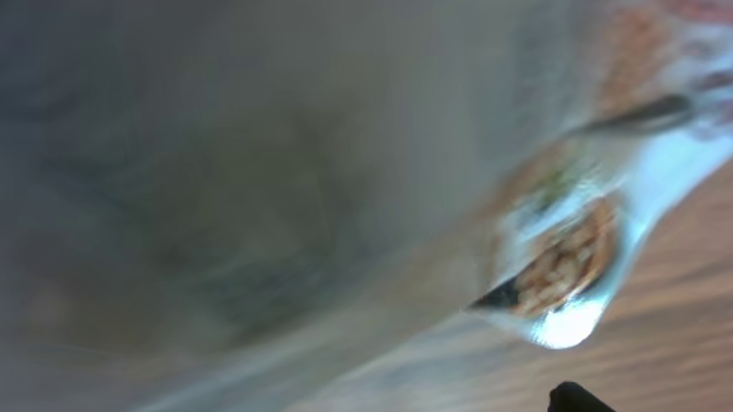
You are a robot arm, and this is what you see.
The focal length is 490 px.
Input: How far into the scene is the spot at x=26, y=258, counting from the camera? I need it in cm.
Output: I'd say 11.1 cm.
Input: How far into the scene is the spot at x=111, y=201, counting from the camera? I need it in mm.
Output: Maybe 104 mm.
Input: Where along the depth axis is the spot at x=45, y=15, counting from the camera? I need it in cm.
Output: 8.5 cm.
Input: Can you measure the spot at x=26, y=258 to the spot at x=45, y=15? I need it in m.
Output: Around 0.054 m.
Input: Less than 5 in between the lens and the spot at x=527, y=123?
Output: Yep.
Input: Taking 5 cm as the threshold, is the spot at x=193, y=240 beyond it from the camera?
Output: Yep.
